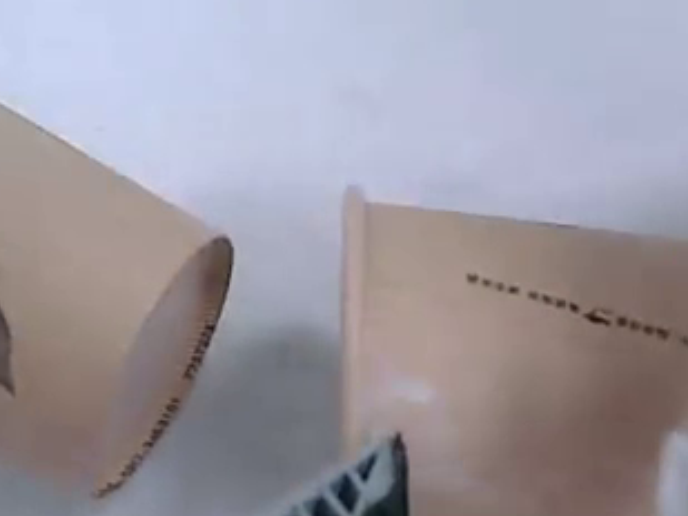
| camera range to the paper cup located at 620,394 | 5.4 inches. |
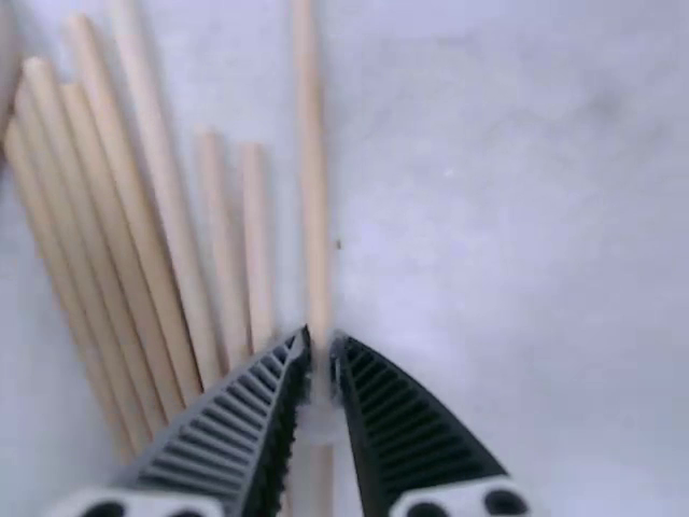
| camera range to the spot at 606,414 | 5.3 inches. |
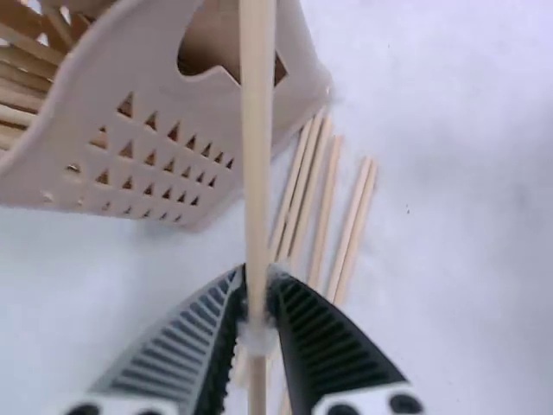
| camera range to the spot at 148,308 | 11.1 inches. |
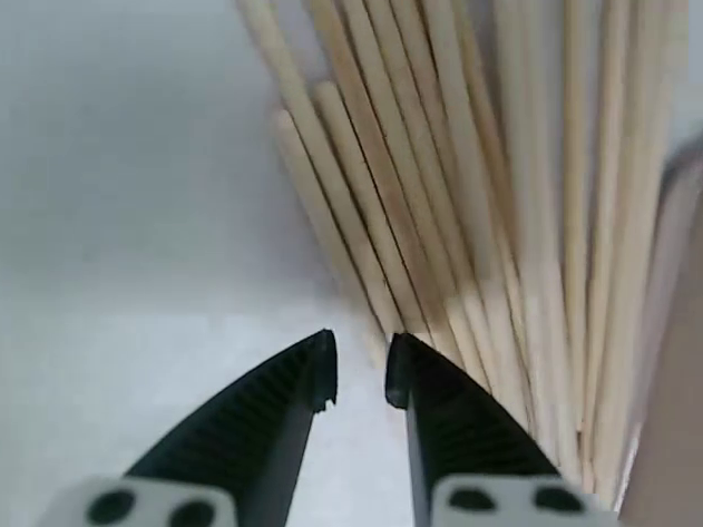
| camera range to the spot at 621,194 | 5.5 inches. |
